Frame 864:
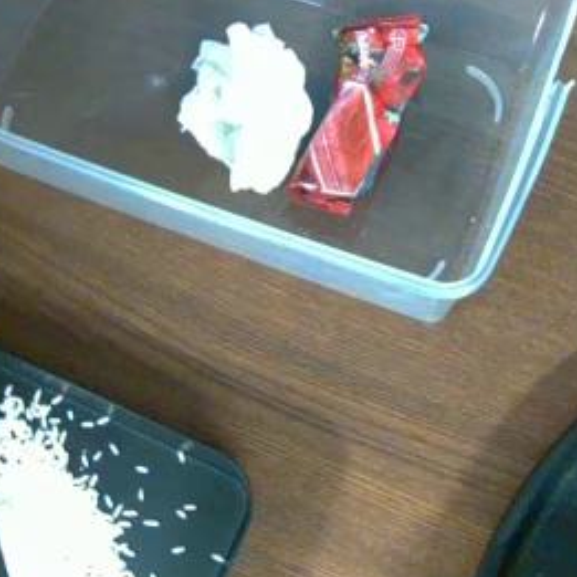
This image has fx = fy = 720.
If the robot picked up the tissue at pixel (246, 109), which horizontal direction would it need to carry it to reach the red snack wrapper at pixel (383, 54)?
right
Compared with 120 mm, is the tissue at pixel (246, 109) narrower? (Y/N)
Y
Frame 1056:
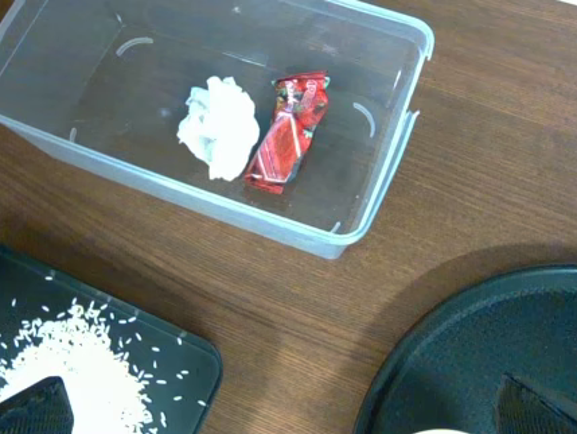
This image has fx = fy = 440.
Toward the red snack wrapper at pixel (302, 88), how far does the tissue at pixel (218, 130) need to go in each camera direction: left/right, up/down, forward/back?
72 mm to the right, 43 mm up, 21 mm forward
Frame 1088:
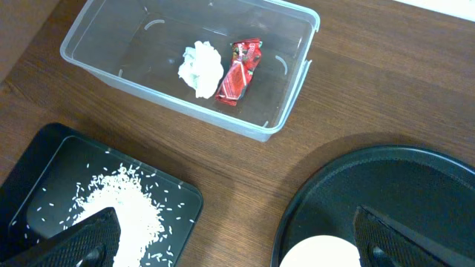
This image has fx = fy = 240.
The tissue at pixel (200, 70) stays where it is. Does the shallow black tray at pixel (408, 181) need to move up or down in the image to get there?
up
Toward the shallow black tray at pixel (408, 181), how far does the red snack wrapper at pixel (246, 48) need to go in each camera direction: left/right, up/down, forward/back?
237 mm to the right, 210 mm down, 43 mm back
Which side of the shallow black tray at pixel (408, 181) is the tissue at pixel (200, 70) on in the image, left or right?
left
